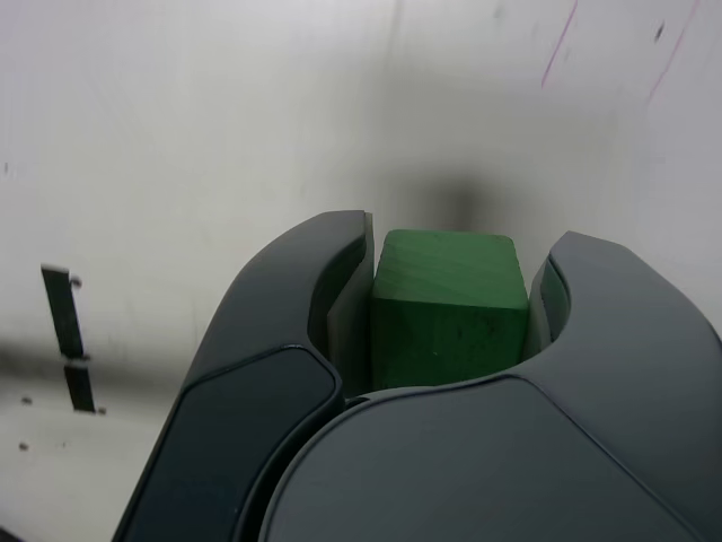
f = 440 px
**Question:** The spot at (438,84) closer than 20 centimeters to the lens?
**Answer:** nope

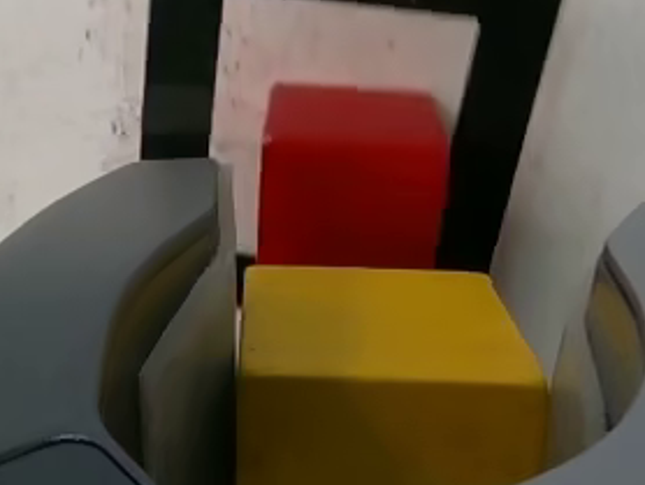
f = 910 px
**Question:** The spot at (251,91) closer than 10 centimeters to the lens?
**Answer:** nope

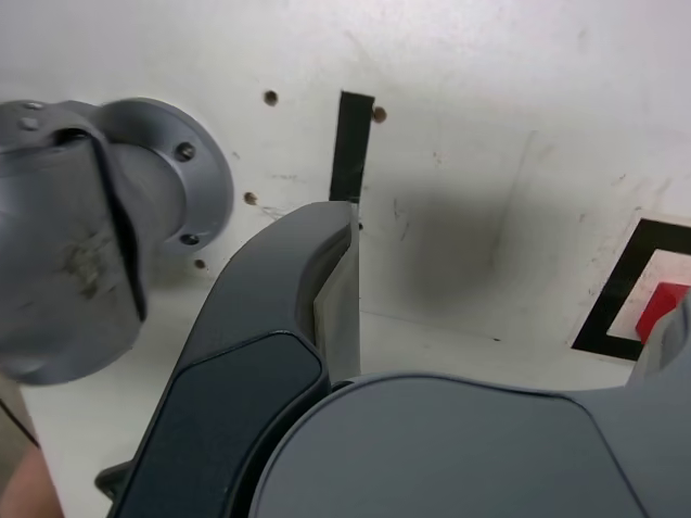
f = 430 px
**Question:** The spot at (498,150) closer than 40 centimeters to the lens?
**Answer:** yep

